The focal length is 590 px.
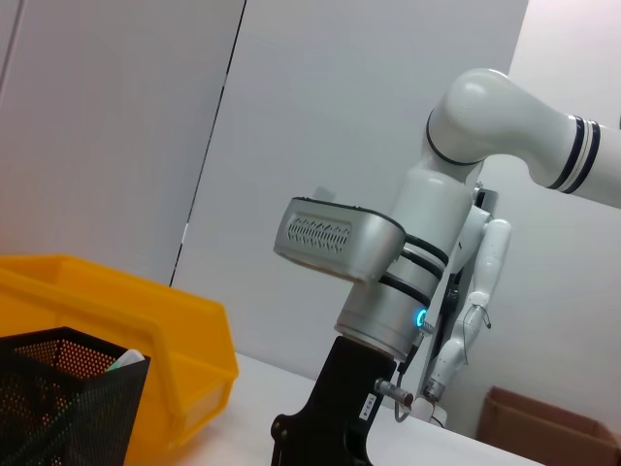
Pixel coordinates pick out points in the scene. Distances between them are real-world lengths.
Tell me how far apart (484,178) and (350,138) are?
1.883 meters

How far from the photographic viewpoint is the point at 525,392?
2545mm

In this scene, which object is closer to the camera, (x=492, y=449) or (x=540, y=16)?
(x=492, y=449)

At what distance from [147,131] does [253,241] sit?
230 millimetres

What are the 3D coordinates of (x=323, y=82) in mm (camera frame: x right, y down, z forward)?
(28, -224, 864)

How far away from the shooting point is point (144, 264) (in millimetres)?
831

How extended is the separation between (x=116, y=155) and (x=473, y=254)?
6.170 feet

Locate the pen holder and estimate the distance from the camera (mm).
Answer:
(58, 398), 336 mm

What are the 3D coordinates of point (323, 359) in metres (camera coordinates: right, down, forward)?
(0.028, 0.180, 0.856)

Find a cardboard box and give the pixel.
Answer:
(543, 438)

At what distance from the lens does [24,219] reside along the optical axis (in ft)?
1.951

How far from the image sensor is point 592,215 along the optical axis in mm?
2485

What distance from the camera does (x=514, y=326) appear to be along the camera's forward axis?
8.390 ft

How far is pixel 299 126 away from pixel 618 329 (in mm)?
2130

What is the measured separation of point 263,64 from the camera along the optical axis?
0.888 meters

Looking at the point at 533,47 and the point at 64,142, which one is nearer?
the point at 64,142

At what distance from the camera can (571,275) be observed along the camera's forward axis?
250.4 centimetres

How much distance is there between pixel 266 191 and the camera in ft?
2.894

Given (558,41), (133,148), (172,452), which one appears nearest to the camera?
(172,452)
